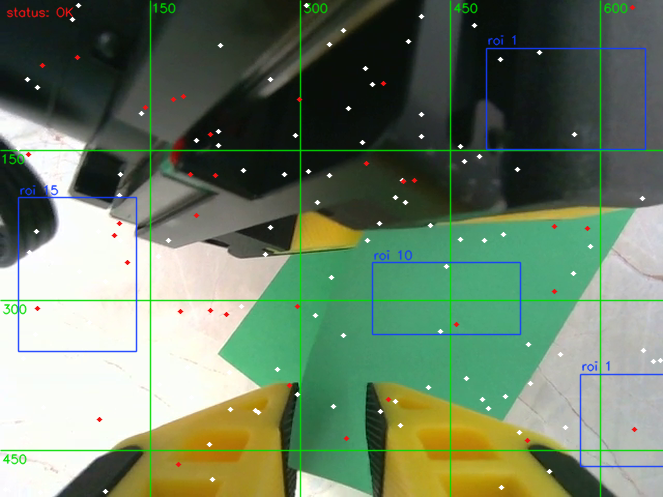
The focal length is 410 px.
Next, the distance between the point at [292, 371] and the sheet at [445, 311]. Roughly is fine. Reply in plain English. Roughly 6cm.
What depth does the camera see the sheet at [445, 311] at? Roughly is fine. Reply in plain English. Estimated at 15cm.
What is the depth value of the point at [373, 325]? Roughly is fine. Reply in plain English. It's 15cm away.
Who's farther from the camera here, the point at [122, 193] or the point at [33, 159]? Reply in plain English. The point at [33, 159] sits farther back.
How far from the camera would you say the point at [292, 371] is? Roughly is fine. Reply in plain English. The point at [292, 371] sits about 15cm away.
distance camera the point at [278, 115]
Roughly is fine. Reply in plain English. Close to 5cm.
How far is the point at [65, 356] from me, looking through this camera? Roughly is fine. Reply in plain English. That's 15cm.
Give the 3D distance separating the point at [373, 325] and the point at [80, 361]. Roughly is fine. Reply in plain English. About 11cm, straight-line.
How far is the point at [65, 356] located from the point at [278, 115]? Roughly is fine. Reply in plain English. About 15cm apart.
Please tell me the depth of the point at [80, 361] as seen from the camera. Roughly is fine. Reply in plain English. Maybe 15cm.
